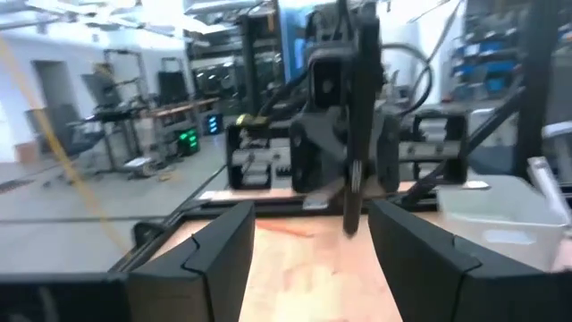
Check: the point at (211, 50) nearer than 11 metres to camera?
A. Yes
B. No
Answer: A
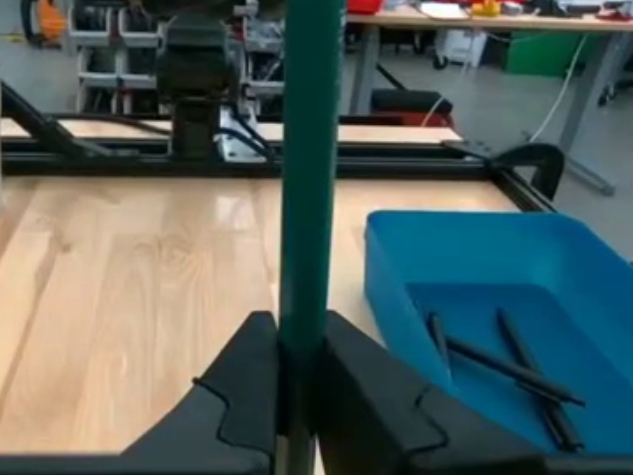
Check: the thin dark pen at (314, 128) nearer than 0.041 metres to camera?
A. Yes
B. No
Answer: B
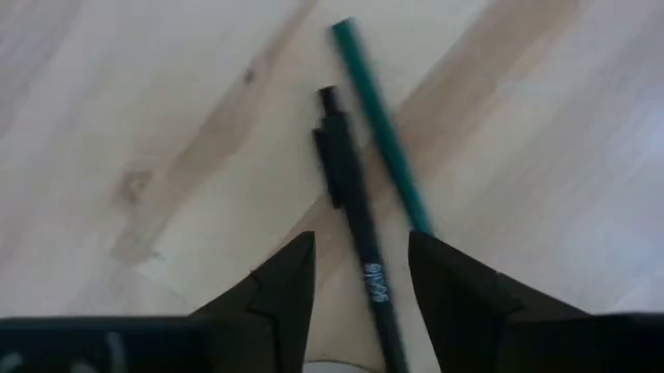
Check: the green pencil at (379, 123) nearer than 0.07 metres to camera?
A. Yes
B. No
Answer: B
